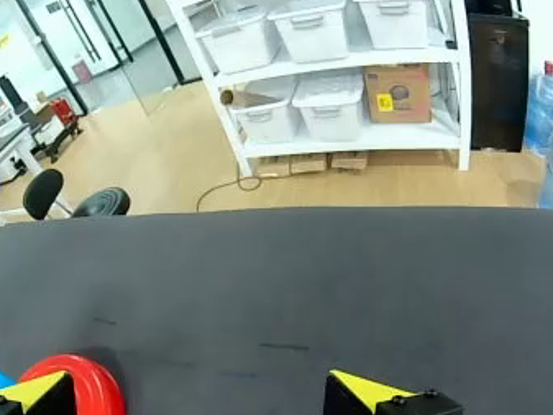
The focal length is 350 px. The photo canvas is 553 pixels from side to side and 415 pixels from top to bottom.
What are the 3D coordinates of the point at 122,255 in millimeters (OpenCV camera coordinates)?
(-214, 64, 448)

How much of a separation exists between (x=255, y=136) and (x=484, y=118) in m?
1.146

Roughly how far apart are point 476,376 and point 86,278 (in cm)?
48.6

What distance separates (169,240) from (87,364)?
0.199 metres

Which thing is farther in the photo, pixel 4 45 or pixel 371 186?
pixel 4 45

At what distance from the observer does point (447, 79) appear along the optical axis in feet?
4.981

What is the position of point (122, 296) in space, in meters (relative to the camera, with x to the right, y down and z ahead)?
(-0.188, 0.107, 0.387)

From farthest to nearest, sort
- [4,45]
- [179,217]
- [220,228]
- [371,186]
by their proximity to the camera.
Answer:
[4,45]
[371,186]
[179,217]
[220,228]

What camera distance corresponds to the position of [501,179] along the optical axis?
1380 mm

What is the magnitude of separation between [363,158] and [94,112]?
12.394 ft

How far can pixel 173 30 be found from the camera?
129.75 inches

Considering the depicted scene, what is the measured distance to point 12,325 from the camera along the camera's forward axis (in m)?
0.393

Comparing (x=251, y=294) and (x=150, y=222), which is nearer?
(x=251, y=294)

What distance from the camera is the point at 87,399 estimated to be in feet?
0.852

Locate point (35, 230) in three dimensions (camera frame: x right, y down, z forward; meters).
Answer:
(-0.483, 0.033, 0.580)

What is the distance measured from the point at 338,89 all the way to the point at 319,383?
141.9cm

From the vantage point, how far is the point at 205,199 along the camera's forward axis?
183.1 cm

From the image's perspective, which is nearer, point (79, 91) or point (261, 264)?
point (261, 264)

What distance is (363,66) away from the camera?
1.411 m

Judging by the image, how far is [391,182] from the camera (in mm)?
1553

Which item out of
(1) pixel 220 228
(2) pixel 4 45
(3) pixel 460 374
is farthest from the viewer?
(2) pixel 4 45

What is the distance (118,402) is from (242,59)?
4.586 feet

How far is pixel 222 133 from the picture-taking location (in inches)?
92.94
